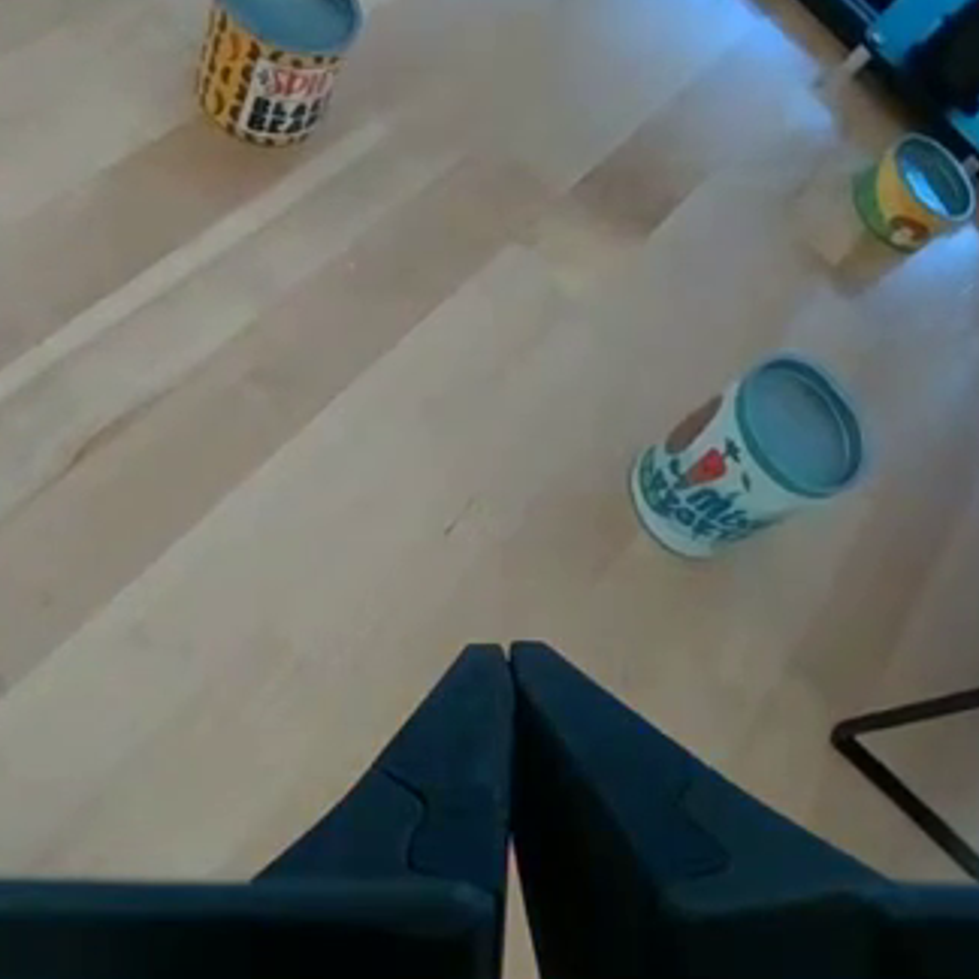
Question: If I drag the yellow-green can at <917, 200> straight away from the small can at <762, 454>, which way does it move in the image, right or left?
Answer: Right.

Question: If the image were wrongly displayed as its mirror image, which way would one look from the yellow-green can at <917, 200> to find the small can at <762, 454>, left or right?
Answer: Right.

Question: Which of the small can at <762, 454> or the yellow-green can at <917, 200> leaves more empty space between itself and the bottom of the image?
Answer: The yellow-green can.

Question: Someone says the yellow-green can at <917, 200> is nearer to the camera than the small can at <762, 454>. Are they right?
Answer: No.

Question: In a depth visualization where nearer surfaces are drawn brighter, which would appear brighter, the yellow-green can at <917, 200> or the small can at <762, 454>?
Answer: The small can.

